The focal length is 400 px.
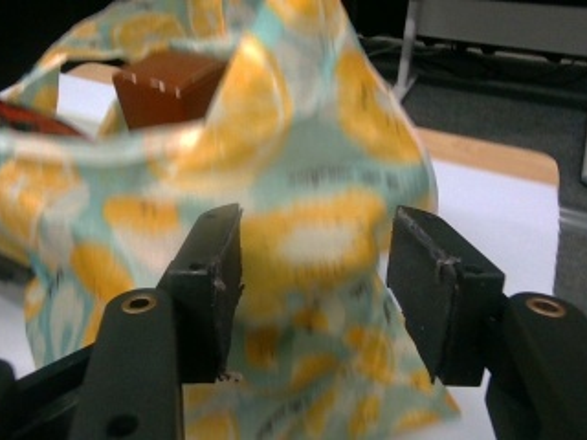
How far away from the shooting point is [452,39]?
1.603 meters

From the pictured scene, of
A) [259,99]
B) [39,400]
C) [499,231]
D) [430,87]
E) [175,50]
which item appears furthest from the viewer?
[430,87]

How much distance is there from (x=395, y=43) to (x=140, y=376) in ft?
7.215

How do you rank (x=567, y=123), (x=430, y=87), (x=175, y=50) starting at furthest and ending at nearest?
1. (x=430, y=87)
2. (x=567, y=123)
3. (x=175, y=50)

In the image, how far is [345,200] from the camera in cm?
15.7

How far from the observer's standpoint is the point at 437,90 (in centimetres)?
178.6

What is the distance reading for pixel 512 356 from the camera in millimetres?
66

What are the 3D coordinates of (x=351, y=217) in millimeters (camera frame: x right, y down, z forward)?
(22, -1, 155)

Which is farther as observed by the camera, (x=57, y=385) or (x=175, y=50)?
(x=175, y=50)

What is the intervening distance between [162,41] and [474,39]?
5.380 ft

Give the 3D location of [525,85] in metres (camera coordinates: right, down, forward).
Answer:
(1.013, -0.591, 1.779)

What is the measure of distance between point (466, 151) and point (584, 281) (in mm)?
839

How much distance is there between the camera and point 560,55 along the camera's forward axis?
1.836 metres

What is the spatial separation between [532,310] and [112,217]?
0.454 ft

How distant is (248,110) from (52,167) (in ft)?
0.277

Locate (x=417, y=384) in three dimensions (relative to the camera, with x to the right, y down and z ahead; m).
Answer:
(0.081, 0.107, 0.264)

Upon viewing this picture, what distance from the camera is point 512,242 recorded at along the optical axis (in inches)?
14.64

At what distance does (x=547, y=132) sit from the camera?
1.536 meters

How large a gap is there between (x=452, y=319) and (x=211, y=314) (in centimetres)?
4.4

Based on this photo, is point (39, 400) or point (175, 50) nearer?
point (39, 400)

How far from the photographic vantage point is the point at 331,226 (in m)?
0.154

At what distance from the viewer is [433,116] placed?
164.6 centimetres

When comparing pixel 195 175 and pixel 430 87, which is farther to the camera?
pixel 430 87
